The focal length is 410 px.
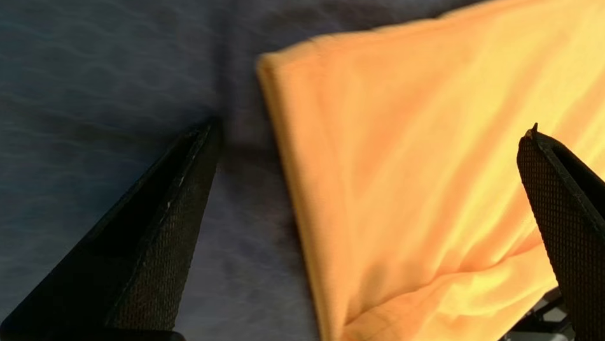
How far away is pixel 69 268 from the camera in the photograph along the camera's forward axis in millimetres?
72

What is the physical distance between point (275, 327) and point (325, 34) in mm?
99

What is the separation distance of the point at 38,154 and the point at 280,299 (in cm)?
8.4

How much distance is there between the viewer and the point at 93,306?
0.065 m

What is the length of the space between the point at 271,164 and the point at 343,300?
0.063 metres

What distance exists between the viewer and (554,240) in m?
0.093

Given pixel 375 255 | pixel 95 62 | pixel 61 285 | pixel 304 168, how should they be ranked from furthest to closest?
1. pixel 375 255
2. pixel 304 168
3. pixel 95 62
4. pixel 61 285

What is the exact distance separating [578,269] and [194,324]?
103 millimetres

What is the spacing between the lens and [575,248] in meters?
0.083

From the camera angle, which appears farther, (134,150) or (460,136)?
(460,136)

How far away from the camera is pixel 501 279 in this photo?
0.681 ft

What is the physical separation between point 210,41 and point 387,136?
0.068 meters

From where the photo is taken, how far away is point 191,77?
3.99 inches

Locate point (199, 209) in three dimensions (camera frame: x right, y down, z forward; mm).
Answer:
(-24, 9, 101)

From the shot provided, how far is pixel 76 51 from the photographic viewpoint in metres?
0.087

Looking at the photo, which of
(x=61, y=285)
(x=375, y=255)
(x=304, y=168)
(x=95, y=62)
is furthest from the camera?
(x=375, y=255)

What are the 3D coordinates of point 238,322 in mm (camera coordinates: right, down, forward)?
(-20, 49, 137)

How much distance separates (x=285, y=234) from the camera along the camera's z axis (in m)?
0.135

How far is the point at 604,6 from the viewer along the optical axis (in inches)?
7.50

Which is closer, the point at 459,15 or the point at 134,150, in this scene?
the point at 134,150

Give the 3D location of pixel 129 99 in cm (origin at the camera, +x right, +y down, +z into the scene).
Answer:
(-3.9, -1.6, 9.6)

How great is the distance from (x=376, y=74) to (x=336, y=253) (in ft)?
0.199

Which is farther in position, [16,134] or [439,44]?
[439,44]
